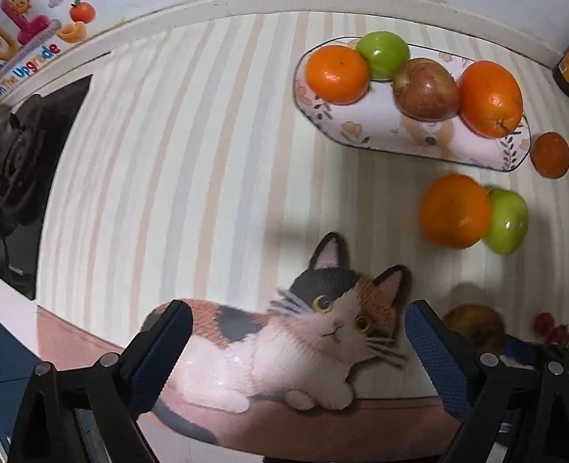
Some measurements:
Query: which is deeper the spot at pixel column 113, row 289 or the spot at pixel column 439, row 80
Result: spot at pixel column 113, row 289
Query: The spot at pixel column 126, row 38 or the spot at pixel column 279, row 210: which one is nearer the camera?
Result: spot at pixel column 279, row 210
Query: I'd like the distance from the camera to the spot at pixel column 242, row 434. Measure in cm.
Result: 21.1
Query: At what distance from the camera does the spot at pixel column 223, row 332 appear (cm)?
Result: 23.3
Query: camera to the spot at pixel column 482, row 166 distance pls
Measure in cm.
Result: 20.3
